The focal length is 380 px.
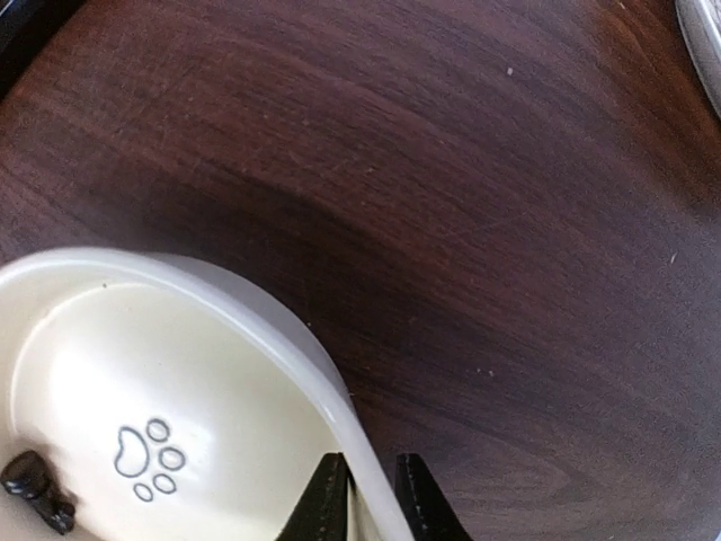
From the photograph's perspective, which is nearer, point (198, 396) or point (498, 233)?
point (198, 396)

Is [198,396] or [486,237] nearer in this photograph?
[198,396]

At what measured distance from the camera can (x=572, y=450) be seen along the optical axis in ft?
0.409

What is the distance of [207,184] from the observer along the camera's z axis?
0.099 m

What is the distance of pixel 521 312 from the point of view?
0.383ft

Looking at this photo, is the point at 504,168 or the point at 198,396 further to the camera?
the point at 504,168

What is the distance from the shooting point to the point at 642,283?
127 mm

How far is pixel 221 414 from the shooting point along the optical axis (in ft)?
0.310

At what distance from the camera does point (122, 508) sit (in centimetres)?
9.2

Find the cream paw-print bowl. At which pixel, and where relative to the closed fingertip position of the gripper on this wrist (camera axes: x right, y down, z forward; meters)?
(248, 327), offset (-0.023, -0.044, -0.025)

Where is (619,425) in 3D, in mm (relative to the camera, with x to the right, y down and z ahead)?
(108, 67, 129)

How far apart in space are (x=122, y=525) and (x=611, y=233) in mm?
206

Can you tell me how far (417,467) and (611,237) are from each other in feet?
0.351

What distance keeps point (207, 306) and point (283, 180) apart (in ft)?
0.155

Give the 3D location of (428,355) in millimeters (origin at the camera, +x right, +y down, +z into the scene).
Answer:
(19, 26, 112)

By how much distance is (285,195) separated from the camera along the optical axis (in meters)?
0.103

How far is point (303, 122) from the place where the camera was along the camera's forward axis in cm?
10.3

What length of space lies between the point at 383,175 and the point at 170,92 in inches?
2.72
